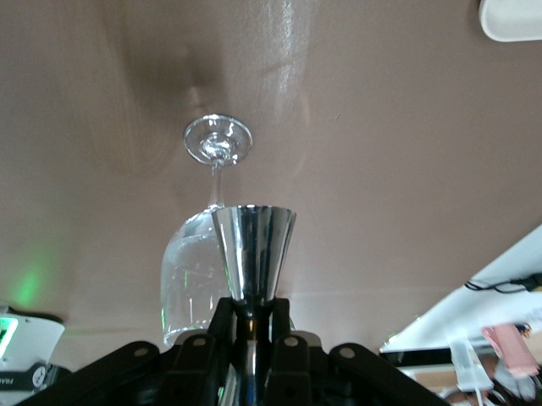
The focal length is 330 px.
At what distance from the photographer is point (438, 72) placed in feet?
0.946

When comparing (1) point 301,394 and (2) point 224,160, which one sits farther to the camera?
(2) point 224,160

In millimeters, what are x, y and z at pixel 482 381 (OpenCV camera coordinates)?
(777, 654, 1213)

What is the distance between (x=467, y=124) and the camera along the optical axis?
34.2 cm

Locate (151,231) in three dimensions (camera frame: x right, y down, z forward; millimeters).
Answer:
(-178, 36, 475)

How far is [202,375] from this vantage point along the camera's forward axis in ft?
0.306

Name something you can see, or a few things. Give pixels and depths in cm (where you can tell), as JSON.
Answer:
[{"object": "jigger", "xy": [252, 249], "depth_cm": 14.3}, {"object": "glass", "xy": [190, 283]}]

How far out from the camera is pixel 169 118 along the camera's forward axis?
0.312 m

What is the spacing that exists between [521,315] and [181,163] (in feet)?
3.899

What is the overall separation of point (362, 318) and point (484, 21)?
0.833 meters

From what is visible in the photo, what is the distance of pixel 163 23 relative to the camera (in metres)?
0.239

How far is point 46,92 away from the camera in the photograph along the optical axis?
0.917 ft

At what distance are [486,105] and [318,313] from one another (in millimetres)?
665

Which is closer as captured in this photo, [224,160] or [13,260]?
[224,160]

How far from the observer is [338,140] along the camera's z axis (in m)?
0.350

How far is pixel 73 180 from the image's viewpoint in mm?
374

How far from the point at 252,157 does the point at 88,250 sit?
328 mm

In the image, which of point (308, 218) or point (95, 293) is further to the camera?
point (95, 293)
